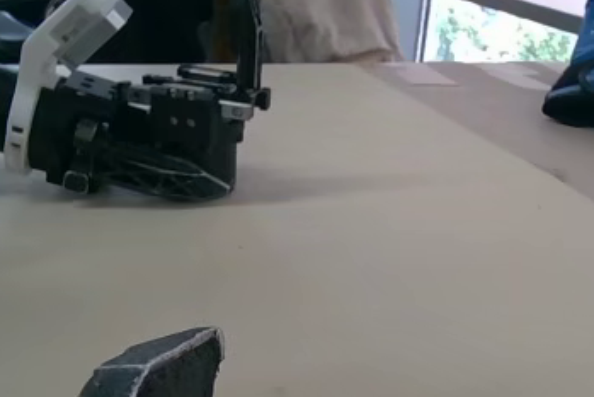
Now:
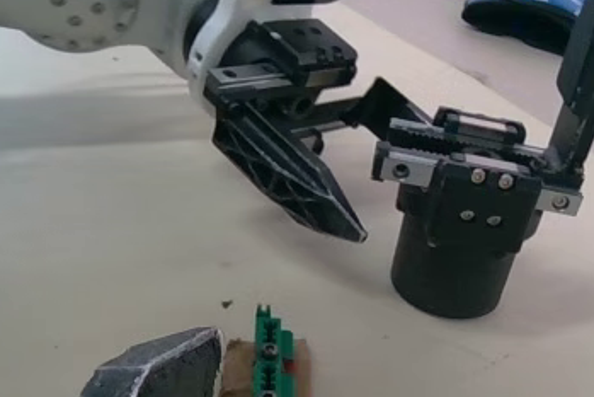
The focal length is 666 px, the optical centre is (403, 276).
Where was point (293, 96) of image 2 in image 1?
moved
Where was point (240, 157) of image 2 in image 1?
moved
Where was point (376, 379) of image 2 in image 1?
out of view
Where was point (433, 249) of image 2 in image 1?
moved
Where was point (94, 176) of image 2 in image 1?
[162, 296]
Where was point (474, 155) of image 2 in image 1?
moved
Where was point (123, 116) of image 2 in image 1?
[197, 231]
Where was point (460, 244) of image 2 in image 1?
moved
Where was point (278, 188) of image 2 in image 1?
moved
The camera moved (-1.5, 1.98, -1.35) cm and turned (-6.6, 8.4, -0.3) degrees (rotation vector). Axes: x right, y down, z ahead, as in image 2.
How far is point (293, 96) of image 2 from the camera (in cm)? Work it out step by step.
Same point in image 1: it moved, so can't triangulate
Estimated depth ≈ 28.7 cm
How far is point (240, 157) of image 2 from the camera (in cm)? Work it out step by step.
Same point in image 1: it moved, so can't triangulate
Estimated depth ≈ 28.0 cm
